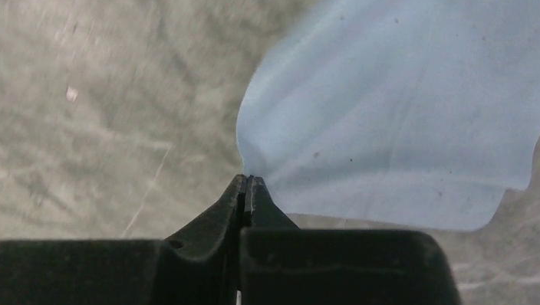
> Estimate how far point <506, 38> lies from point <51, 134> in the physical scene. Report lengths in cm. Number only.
19.4
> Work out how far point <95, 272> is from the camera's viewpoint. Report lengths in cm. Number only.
3.1
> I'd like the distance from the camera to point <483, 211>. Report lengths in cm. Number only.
16.7
